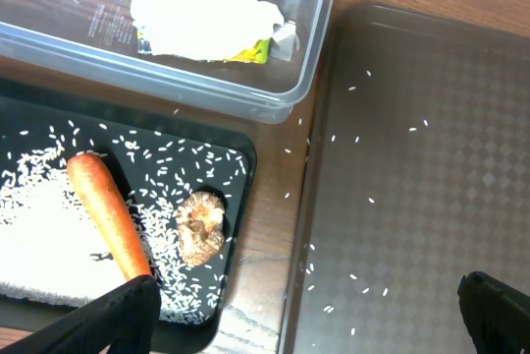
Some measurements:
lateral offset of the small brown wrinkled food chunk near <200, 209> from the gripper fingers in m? left by 0.097
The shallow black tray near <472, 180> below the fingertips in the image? no
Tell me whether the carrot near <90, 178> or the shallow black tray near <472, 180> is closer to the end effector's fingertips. carrot
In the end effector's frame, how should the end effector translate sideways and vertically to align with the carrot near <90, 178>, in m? left by 0.184, down by 0.045
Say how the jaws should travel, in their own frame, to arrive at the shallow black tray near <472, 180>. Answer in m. right by 0.170, down by 0.077, forward by 0.227
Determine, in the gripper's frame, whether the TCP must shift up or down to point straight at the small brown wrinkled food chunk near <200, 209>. down
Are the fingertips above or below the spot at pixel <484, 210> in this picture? below
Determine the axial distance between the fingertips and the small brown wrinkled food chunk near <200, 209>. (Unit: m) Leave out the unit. 0.170
